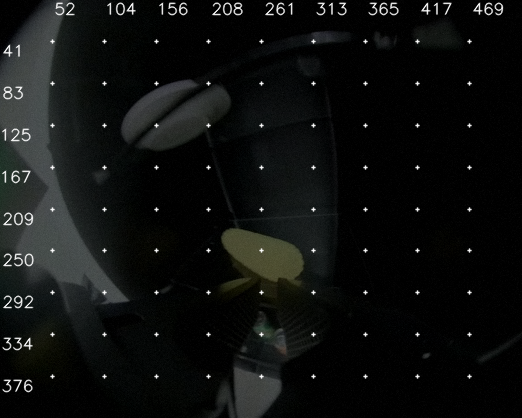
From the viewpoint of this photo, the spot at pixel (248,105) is 25.2cm away.
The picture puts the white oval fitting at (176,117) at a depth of 11.4cm.
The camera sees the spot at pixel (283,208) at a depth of 32.7cm.
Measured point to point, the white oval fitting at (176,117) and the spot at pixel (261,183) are 22.9cm apart.
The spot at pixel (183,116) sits 11.5cm from the camera.
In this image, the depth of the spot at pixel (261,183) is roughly 32.1cm.
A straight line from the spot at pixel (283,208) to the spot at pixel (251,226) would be 11.2cm long.
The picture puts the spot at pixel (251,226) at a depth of 38.0cm.
